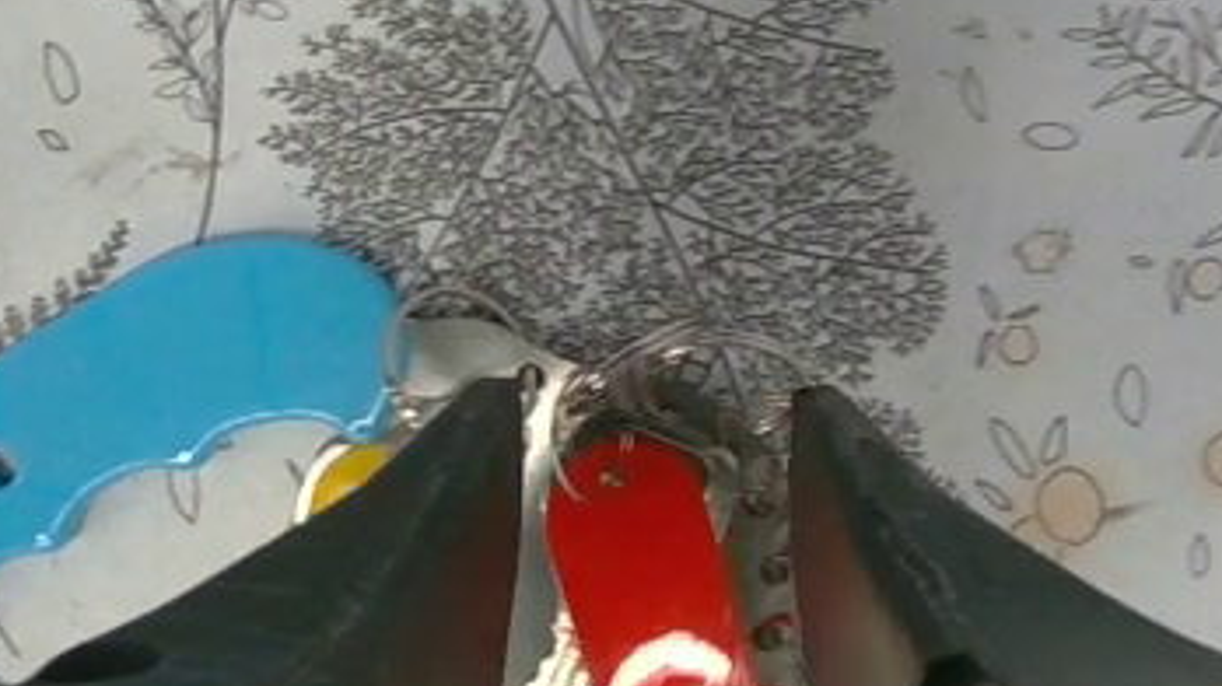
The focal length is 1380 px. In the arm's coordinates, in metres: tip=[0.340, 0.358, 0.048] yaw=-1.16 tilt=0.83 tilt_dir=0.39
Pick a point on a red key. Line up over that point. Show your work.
Red key: pixel (635, 551)
Going straight down, the gripper lands at: (650, 371)
Gap right in the picture ~ -0.002 m
Gap up in the picture ~ -0.023 m
Picture right, in the arm's axes = (cos(yaw), sin(yaw)) = (cos(-1.16), sin(-1.16)) = (0.399, -0.917)
Picture up, in the arm's axes = (-sin(yaw), cos(yaw)) = (0.917, 0.399)
Move = gap right * picture right + gap up * picture up = -0.002 * (0.399, -0.917) + (-0.023) * (0.917, 0.399) = (-0.022, -0.007) m
New position = tip + move = (0.340, 0.358) + (-0.022, -0.007) = (0.318, 0.351) m
Distance to move = sqrt((-0.022)**2 + (-0.007)**2) = 0.023 m
Lined up before moving (within 0.02 m)? 0.023 >= 0.02, so no
